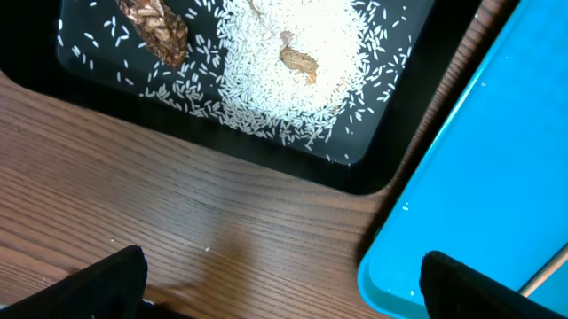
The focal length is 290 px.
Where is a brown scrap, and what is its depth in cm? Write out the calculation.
Position in the image: (296, 60)
Edges: (283, 49), (316, 75)
Apparent span = sqrt((316 - 283)**2 + (75 - 49)**2) = 42 px
True span ~ 3.0 cm
Depth = focal length * true span / apparent span = 290 * 3.0 / 42 = 20.7 cm
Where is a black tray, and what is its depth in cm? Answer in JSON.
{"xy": [359, 175], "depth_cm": 23.1}
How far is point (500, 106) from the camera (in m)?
0.231
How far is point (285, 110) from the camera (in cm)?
22.4
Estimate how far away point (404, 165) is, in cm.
24.5
